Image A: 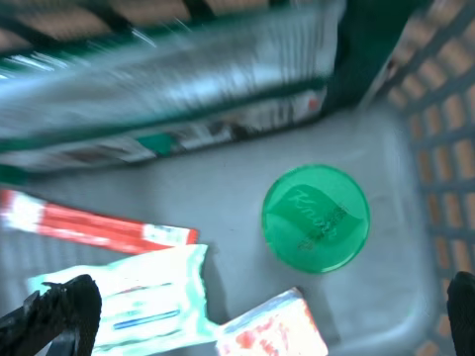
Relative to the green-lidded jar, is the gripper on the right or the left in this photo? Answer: Left.
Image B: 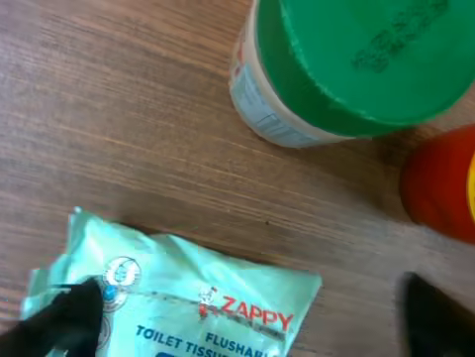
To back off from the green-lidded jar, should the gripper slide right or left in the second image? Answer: Left.
